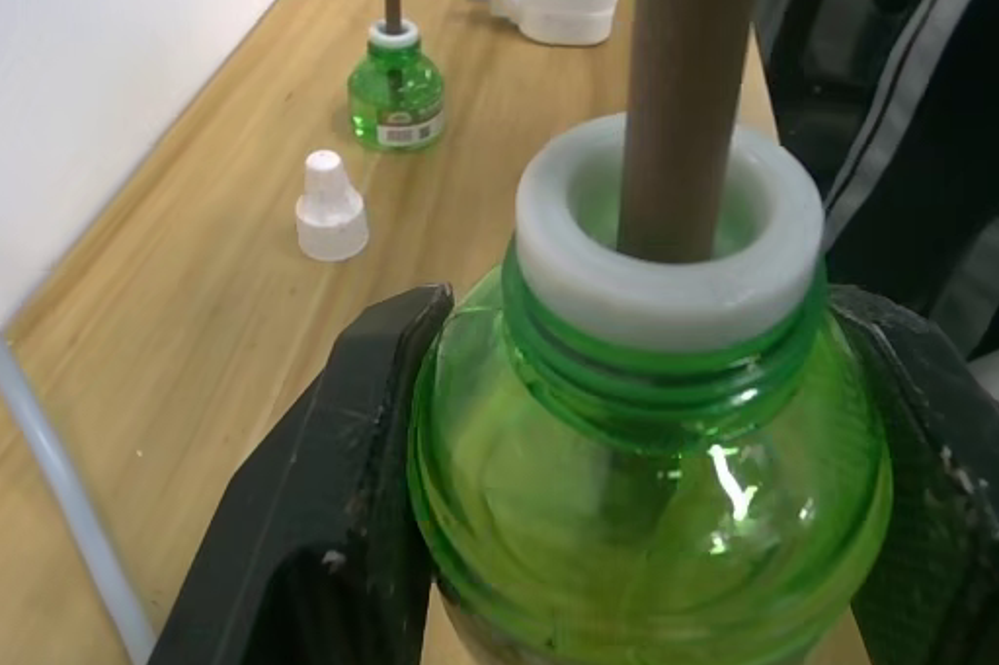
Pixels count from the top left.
The breadth of the small white cap located at <330, 215> is about 2.3 centimetres.
At full length, the small white cap located at <330, 215> measures close to 4.1 centimetres.
Comparing how far the small white cap located at <330, 215> and the green bottle located at <395, 84> are from the camera, the farther is the green bottle.
